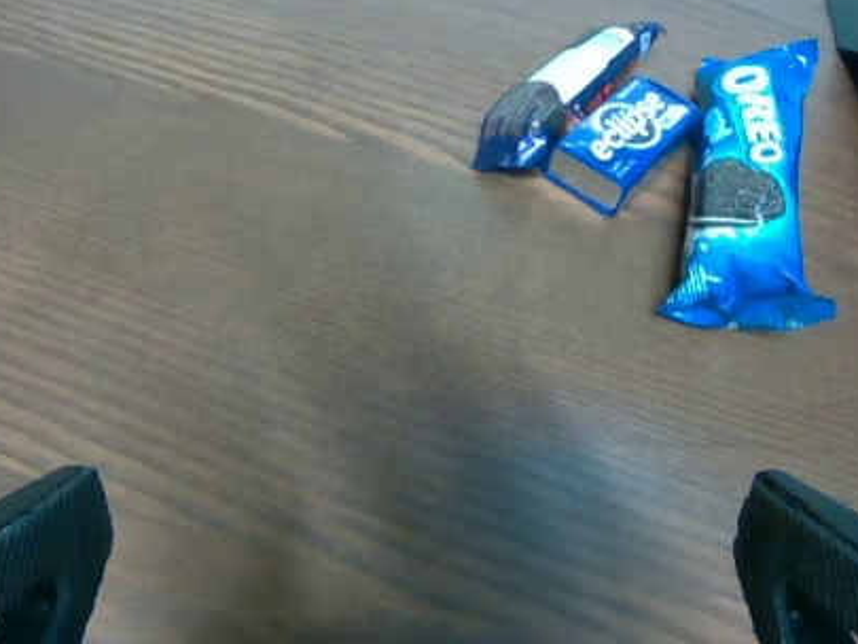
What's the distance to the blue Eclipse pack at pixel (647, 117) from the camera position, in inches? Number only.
12.5
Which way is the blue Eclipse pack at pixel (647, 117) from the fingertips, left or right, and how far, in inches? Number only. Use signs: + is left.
-4.2
